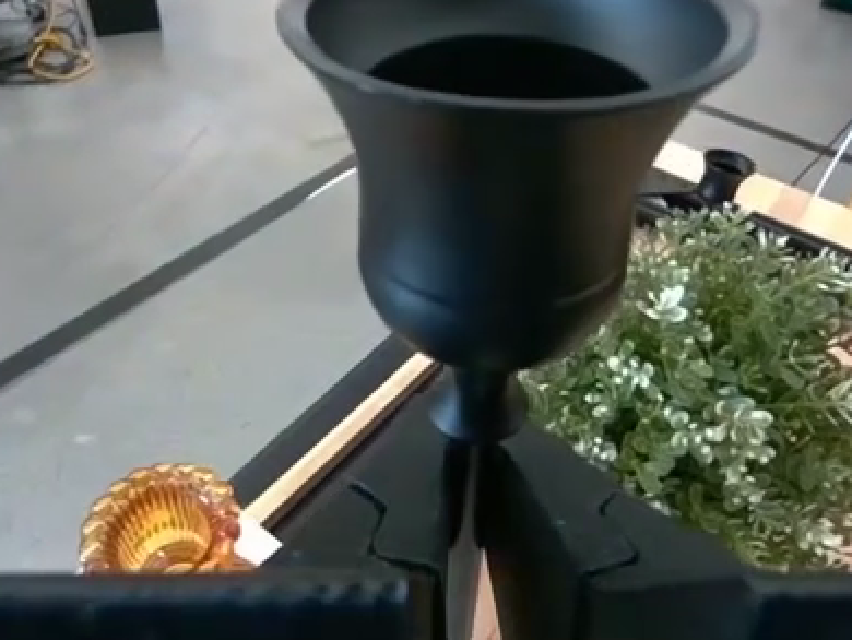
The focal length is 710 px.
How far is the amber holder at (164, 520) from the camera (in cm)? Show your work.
Physical span ≈ 3.8 cm
Edges: (84, 518), (239, 518)
Span in pixels = 239 − 84 = 155 px
Depth = focal length × physical span / span in pixels = 710 × 3.8 / 155 = 17.4 cm
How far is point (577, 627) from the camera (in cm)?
6.1
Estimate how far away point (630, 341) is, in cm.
28.1
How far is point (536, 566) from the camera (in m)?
0.072
